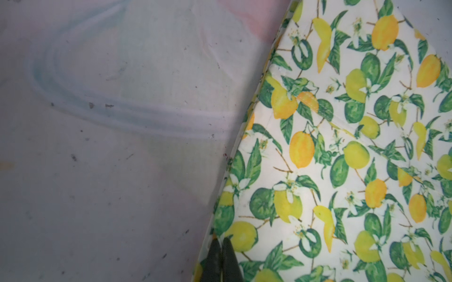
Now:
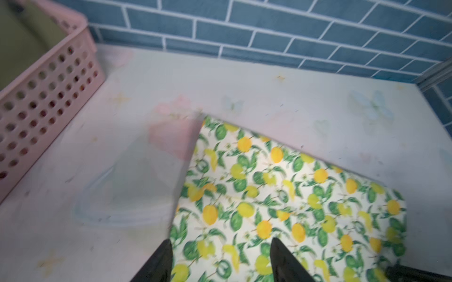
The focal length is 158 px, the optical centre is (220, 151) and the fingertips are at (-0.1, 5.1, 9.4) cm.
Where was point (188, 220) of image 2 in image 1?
[264, 151]
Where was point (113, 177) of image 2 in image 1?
[120, 27]
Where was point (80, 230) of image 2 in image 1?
[48, 117]
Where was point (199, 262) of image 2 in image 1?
[274, 225]
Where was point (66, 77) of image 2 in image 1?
out of view
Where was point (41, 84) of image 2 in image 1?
out of view
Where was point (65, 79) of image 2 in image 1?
out of view
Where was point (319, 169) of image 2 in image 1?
out of view
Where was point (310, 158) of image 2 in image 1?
out of view
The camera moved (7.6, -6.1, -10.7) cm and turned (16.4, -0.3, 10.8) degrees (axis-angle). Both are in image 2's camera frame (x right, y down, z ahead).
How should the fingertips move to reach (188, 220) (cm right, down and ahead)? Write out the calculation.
In image 1: (264, 151)
Lens distortion: small
Without the rotation = (264, 151) rotated by (-16.4, 0.3, -10.8) degrees = (270, 188)
Shift in x = 270 - 188 = 82 px
Pixels from centre = 270 - 220 = 50 px
Depth = (focal length × move right - pixels from centre × move ahead) / shift = (158 × 7.6 - 50 × (-10.7)) / 82 = (1200.8 - (-535)) / 82 = 1735.8 / 82 = 21.2 cm
Right of the camera ≈ -4.3 cm
Down from the camera ≈ 8.6 cm
From the fingertips = (right, down, depth) - fingertips = (-4.3, 8.6, 21.2) - (-0.1, 5.1, 9.4) = (-4.2, 3.5, 11.8) cm
Is that point where the fingertips would close? no
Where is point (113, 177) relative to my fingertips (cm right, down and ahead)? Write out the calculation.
In image 1: (120, 27)
Lens distortion: small
Without the rotation = (120, 27) rotated by (-16.4, 0.3, -10.8) degrees = (121, 105)
Shift in y = 105 - 177 = -72 px
Pixels from centre = 105 - 151 = -46 px
Depth = (focal length × move down - pixels from centre × move ahead) / shift = (158 × (-6.1) - (-46) × (-10.7)) / (-72) = (-963.8 - 492.2) / (-72) = -1456 / (-72) = 20.2 cm
Right of the camera ≈ -13.6 cm
Down from the camera ≈ 3.0 cm
From the fingertips = (right, down, depth) - fingertips = (-13.6, 3.0, 20.2) - (-0.1, 5.1, 9.4) = (-13.5, -2.1, 10.8) cm
Is that point where the fingertips would close? no
